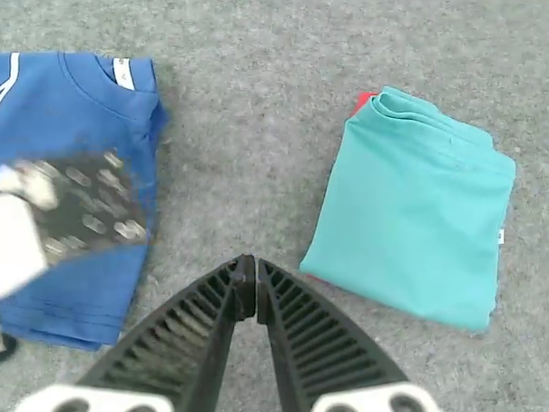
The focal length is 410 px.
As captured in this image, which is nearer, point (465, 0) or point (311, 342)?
point (311, 342)

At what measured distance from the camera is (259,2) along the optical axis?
368 mm

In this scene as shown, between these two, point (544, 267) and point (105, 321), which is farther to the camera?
point (544, 267)

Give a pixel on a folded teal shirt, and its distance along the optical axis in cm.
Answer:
(413,230), 31.1 cm

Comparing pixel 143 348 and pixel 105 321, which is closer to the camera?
pixel 143 348

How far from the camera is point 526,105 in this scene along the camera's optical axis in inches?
15.96

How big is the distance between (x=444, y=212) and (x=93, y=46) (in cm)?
30.6

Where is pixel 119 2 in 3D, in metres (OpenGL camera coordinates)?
(-0.130, 0.171, -0.342)

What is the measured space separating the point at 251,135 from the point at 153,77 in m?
0.087

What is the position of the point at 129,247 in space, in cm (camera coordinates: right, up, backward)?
(-10.3, -2.9, -29.4)

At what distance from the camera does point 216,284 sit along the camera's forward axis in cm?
12.2

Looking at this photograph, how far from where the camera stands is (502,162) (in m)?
0.323

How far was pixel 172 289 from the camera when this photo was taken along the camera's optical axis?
0.301 metres

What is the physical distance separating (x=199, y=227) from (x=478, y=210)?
21.4 centimetres

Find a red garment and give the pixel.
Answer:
(360, 103)

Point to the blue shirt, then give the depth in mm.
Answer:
(87, 138), 290 mm

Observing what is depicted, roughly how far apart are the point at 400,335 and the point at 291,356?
26.1 cm

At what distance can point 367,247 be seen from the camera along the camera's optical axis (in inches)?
11.96

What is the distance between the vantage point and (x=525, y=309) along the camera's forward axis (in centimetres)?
35.6

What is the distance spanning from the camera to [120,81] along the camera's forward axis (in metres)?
0.298
